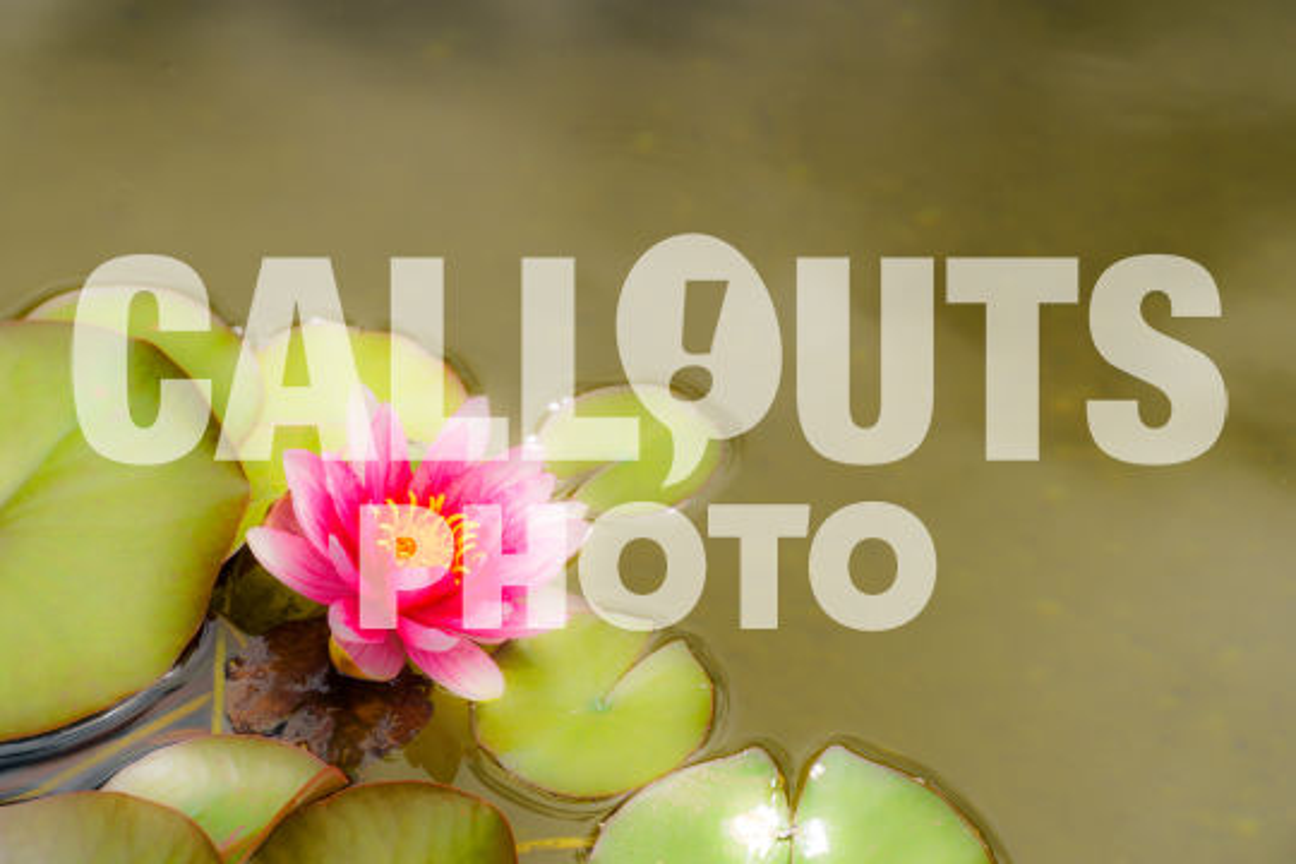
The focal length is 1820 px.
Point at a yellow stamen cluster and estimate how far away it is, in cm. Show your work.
Pixel: (428, 536)
Opposite edges: (380, 522), (474, 548)
Size in the image = √((474 − 380)² + (548 − 522)²) = 98 px
Physical size ≈ 3.7 cm
Distance = focal length × physical size ÷ size in the image = 1820 × 3.7 ÷ 98 = 68.7 cm
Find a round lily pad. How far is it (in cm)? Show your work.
Pixel: (596, 709)
Opposite edges: (476, 721), (714, 697)
Size in the image = √((714 − 476)² + (721 − 697)²) = 239 px
Physical size ≈ 9.5 cm
Distance = focal length × physical size ÷ size in the image = 1820 × 9.5 ÷ 239 = 72.3 cm
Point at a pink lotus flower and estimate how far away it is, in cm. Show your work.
Pixel: (421, 546)
Opposite edges: (274, 507), (550, 579)
Size in the image = √((550 − 274)² + (579 − 507)²) = 285 px
Physical size ≈ 10.9 cm
Distance = focal length × physical size ÷ size in the image = 1820 × 10.9 ÷ 285 = 69.6 cm
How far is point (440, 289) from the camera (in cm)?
85.7
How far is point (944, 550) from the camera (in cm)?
80.4
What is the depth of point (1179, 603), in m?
0.80
